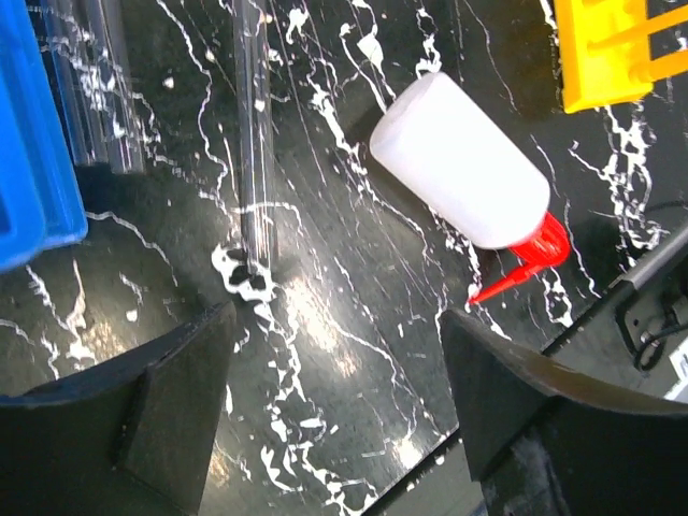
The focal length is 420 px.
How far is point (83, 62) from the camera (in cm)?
20.7
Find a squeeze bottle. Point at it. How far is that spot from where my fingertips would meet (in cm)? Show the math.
Where the fingertips would meet: pixel (340, 316), depth ≈ 14.9 cm
Squeeze bottle: pixel (462, 173), depth ≈ 23.1 cm
Forward = object depth - fingertip depth = 23.1 - 14.9 = 8.2 cm
Right of the fingertips ≈ 6.6 cm
Down from the fingertips ≈ -6.8 cm
Straight-line distance = √(forward² + right² + down²) = √(8.2² + 6.6² + (-6.8)²) = 12.5 cm
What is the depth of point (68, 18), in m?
0.203
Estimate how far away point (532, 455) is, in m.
0.080
